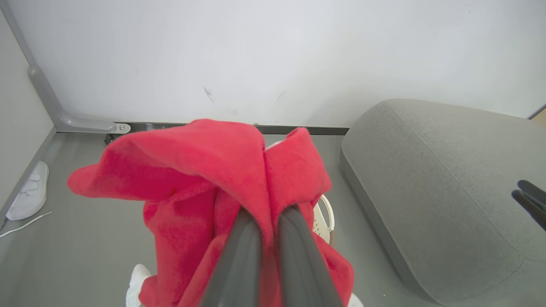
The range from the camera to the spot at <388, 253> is 60.5 centimeters.
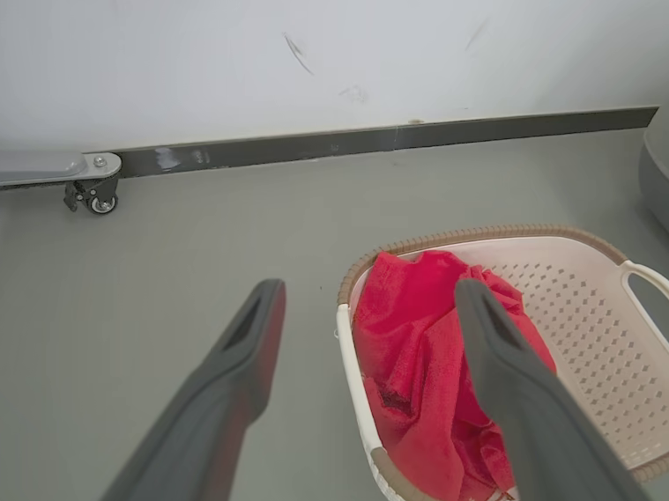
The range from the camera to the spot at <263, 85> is 59.8 centimeters.
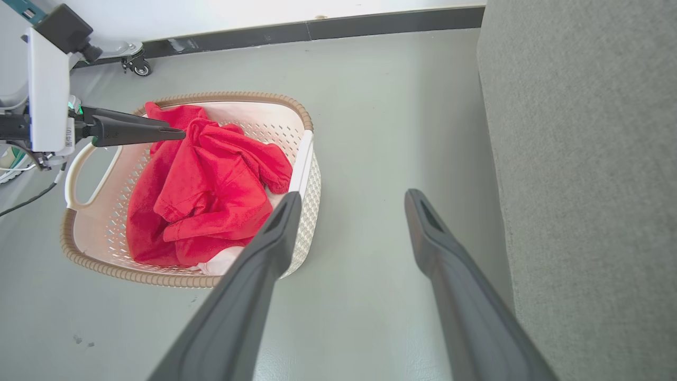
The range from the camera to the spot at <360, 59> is 55.5 centimeters.
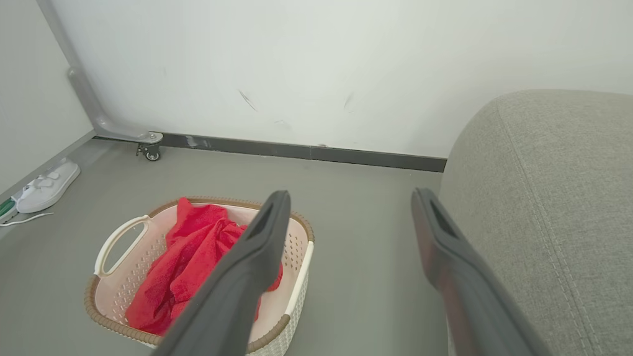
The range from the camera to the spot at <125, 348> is 49.4 centimeters.
